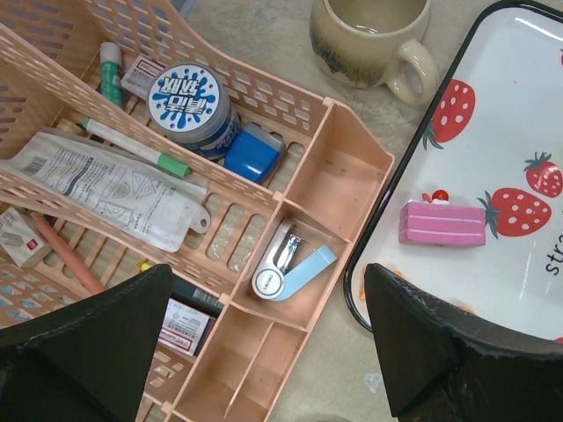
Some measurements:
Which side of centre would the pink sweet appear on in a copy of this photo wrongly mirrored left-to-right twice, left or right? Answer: right
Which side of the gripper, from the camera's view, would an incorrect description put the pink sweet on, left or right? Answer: left
